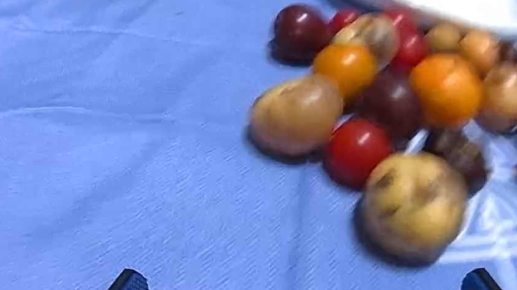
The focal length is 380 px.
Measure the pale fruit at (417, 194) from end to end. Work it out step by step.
Real size ≈ 4.7 cm
Edges: (395, 257), (432, 155)
Size in the image = √((432 − 395)² + (257 − 155)²) = 109 px
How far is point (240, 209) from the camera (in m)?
0.165
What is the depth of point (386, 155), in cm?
18.1
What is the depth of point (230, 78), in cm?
22.6
